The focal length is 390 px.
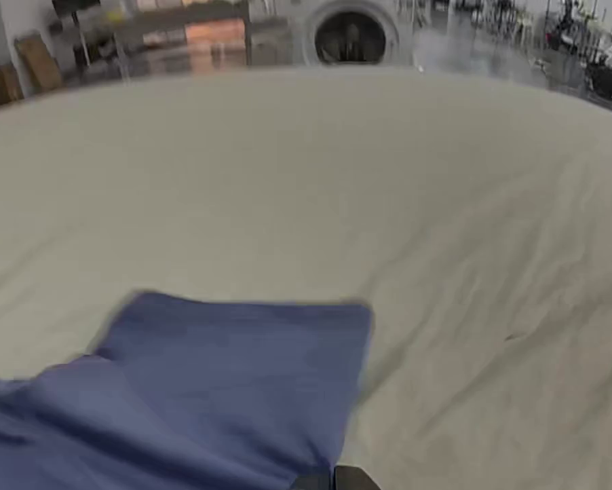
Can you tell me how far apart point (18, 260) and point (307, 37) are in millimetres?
1814

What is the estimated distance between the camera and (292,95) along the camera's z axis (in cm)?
64.7

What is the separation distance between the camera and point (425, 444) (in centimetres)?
17.4

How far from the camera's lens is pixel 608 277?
26.4cm

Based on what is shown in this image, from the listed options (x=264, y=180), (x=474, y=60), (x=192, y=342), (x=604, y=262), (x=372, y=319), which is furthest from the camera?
(x=474, y=60)

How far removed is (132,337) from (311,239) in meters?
0.168

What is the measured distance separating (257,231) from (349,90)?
444 millimetres

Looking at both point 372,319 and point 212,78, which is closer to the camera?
point 372,319

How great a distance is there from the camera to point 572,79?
12.993ft

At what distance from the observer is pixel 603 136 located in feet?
1.851

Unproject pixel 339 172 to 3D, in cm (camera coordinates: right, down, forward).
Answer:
(3.4, -7.7, 40.4)

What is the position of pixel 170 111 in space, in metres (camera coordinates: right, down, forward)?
(-0.236, -0.236, 0.632)

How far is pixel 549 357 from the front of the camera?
208mm

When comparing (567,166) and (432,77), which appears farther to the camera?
(432,77)

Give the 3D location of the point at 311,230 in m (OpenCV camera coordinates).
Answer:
(0.004, -0.012, 0.326)

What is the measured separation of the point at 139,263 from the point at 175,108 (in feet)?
1.404

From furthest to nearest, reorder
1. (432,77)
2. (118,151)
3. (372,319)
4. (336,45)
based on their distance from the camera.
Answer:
(336,45), (432,77), (118,151), (372,319)

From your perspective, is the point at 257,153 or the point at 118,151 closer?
the point at 257,153

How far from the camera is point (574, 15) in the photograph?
5431mm

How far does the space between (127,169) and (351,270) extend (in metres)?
0.332

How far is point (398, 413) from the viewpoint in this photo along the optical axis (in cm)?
19.1

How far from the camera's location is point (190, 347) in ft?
0.564

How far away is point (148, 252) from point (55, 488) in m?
0.224
